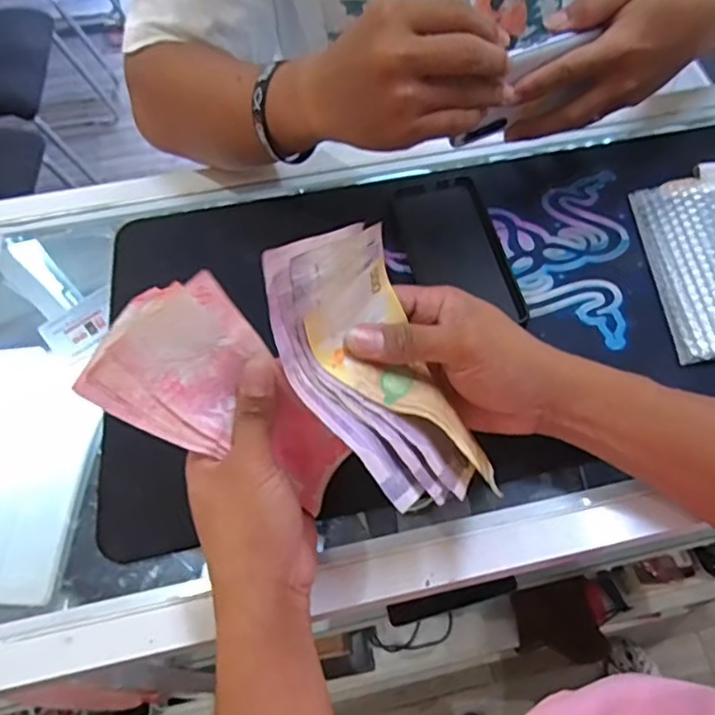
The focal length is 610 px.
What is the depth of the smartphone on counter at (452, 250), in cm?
50.1
